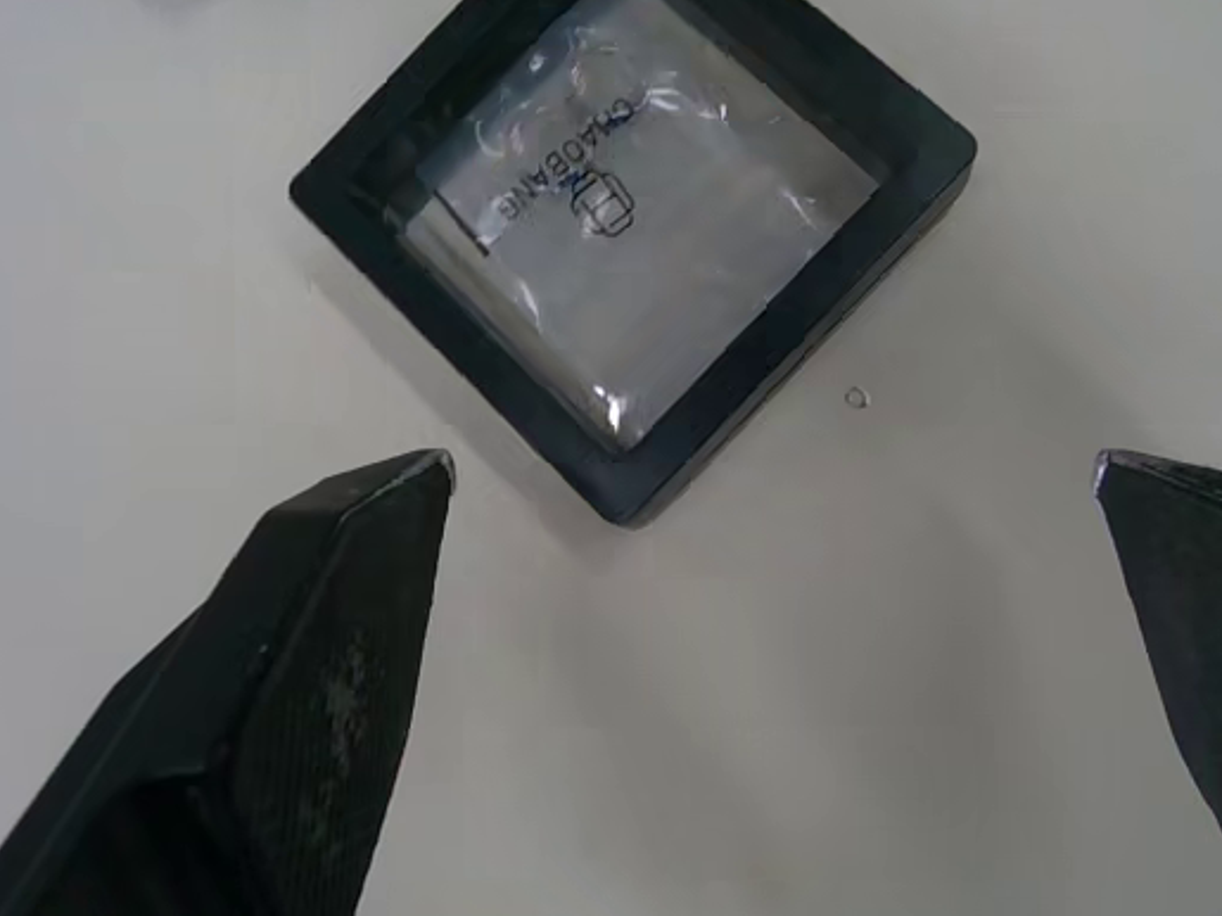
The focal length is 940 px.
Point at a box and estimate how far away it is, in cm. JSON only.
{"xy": [634, 174], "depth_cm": 14.2}
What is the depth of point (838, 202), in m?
0.137
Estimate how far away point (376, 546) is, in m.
0.078
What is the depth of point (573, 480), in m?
0.125
